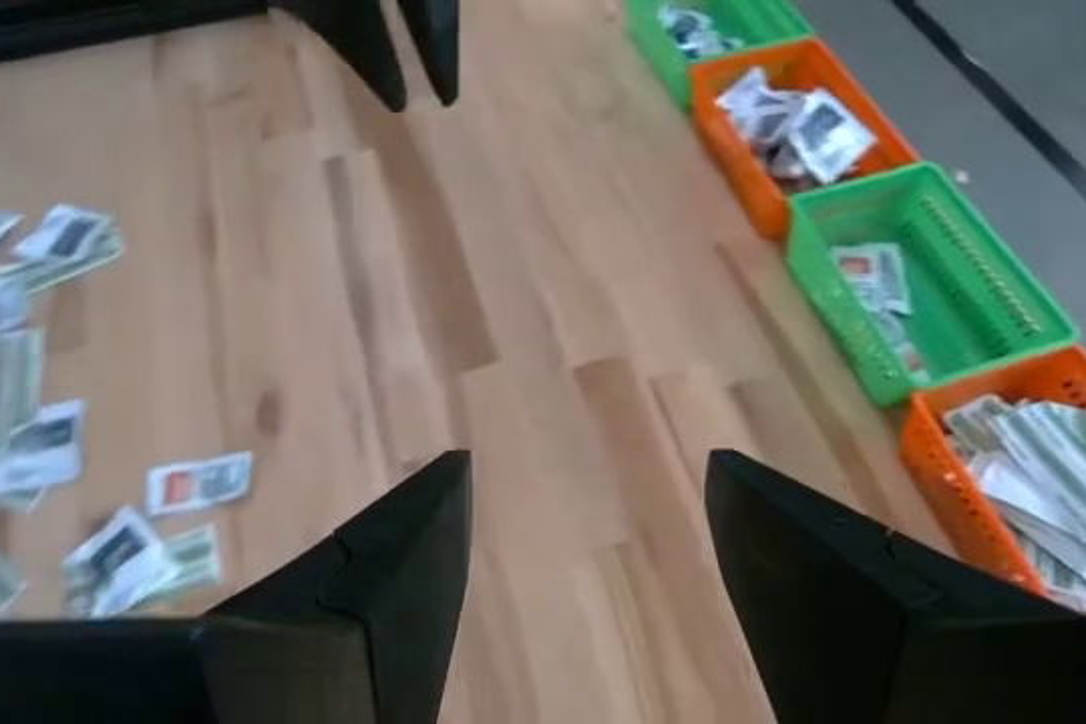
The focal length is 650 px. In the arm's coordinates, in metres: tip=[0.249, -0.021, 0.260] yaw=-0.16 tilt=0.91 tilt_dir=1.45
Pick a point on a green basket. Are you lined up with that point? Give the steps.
Green basket: at (988, 320)
Spot straight below the gripper: (586, 666)
Offset right in the image ≈ 0.269 m
Offset up in the image ≈ 0.200 m
Image right, in the arm's axes = (cos(yaw), sin(yaw)) = (cos(-0.16), sin(-0.16)) = (0.987, -0.159)
Image up, in the arm's axes = (-sin(yaw), cos(yaw)) = (0.159, 0.987)
Move = offset right × image right + offset up × image up = 0.269 × (0.987, -0.159) + 0.200 × (0.159, 0.987) = (0.297, 0.155) m
New position = tip + move = (0.249, -0.021) + (0.297, 0.155) = (0.546, 0.134) m
Distance to move = √(0.297² + 0.155²) = 0.335 m
Lined up (within 0.02 m)? 0.335 ≥ 0.02, so no
